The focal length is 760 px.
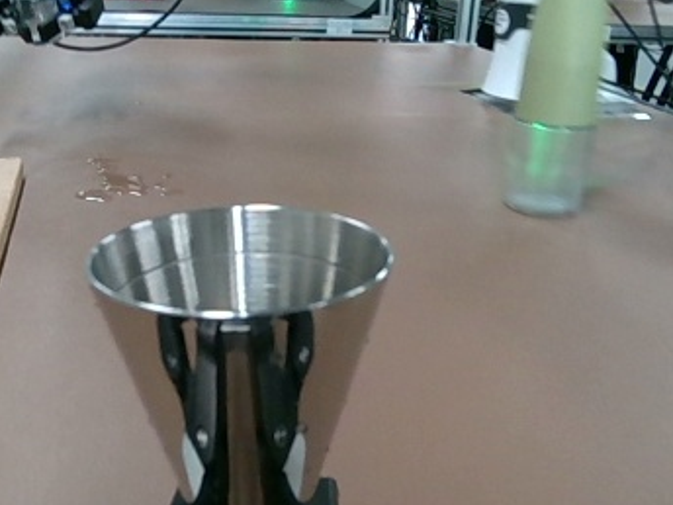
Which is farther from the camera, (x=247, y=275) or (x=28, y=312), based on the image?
(x=28, y=312)

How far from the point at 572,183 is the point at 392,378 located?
0.347m

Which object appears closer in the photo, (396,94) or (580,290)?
(580,290)

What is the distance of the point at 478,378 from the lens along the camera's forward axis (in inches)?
17.05

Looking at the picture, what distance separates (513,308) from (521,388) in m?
0.101

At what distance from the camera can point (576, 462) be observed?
36.9 centimetres

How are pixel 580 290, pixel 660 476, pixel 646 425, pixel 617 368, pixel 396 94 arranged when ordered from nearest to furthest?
1. pixel 660 476
2. pixel 646 425
3. pixel 617 368
4. pixel 580 290
5. pixel 396 94

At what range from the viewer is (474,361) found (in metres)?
0.451

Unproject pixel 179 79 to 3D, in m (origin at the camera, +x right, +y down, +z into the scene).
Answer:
(-0.263, -0.289, 1.247)

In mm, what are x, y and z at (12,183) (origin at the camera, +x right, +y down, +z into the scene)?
(-284, -61, 651)

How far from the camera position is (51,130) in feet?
2.948

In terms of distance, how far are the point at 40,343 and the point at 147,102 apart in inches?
27.26

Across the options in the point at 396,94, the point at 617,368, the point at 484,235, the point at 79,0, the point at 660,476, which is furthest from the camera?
the point at 396,94

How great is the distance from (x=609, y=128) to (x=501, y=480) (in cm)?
81.1

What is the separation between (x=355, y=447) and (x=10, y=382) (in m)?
0.187

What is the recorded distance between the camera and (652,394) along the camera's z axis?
0.429 meters

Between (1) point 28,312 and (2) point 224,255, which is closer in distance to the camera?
(2) point 224,255

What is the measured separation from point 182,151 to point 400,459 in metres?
0.554

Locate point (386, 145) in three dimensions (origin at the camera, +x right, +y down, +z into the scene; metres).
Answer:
(0.059, -0.128, 0.908)

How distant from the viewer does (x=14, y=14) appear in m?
0.817

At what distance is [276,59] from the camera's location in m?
1.505

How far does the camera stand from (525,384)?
43.2 cm

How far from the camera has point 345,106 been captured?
1.104 metres
